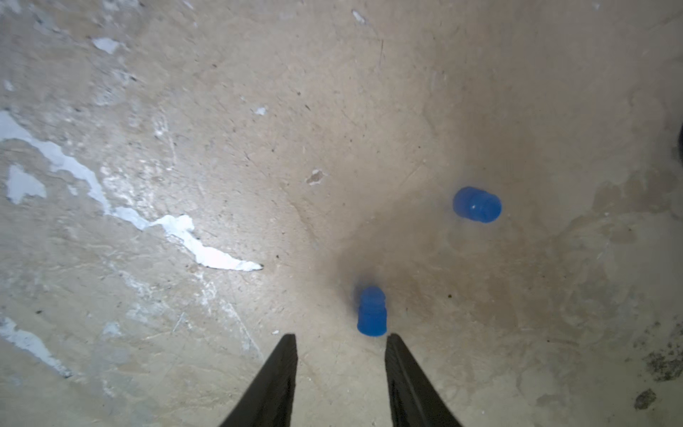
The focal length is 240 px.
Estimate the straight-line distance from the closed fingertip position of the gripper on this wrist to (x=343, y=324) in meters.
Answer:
0.046

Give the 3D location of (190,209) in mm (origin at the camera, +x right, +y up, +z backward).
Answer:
(-73, 2, -116)

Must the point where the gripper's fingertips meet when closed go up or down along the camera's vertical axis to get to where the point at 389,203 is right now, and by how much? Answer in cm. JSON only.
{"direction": "up", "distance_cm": 5.5}

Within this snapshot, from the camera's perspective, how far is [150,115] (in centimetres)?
10.6

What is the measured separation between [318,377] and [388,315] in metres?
0.056

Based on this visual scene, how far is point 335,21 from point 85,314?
0.181 meters

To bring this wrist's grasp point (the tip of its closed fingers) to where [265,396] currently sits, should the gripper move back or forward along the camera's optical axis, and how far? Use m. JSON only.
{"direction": "back", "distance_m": 0.031}

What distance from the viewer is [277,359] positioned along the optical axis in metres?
0.079

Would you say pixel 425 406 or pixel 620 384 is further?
pixel 620 384

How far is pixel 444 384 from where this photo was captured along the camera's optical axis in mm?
158

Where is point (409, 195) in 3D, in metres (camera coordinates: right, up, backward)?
(0.038, 0.009, -0.129)

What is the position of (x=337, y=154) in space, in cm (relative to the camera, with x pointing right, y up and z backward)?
(-0.1, 2.7, -12.0)

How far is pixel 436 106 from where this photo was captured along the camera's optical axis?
12.1 centimetres

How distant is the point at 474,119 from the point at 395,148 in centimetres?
4.4

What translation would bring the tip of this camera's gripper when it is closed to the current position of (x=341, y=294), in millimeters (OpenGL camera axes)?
(0, 7, -41)

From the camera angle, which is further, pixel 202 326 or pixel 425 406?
pixel 202 326

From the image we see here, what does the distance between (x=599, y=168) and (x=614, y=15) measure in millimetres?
73

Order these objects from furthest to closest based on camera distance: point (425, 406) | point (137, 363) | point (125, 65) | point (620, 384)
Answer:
point (620, 384) > point (137, 363) > point (125, 65) > point (425, 406)

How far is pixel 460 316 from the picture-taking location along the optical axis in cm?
14.9

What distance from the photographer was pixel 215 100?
0.356 ft

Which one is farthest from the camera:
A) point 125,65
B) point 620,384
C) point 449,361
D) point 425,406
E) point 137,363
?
point 620,384

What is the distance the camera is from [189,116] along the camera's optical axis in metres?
0.108

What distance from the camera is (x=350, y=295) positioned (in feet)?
0.448

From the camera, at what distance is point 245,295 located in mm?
129

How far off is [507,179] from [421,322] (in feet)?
0.301

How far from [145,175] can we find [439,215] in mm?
148

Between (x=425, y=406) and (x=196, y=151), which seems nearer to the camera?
(x=425, y=406)
